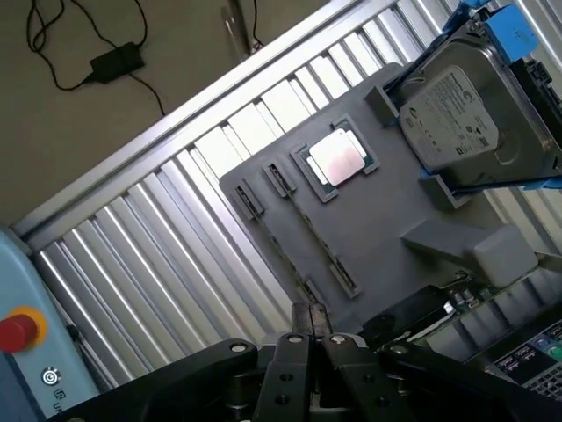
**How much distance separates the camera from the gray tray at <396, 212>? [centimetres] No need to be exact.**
Approx. 33 centimetres

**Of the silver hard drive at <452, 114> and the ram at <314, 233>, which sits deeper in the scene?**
The ram

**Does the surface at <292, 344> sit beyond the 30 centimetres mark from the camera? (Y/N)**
N

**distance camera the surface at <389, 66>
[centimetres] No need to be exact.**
Approx. 33 centimetres

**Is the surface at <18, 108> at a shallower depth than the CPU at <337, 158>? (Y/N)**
N

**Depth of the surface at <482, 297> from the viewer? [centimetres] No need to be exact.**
Approx. 26 centimetres

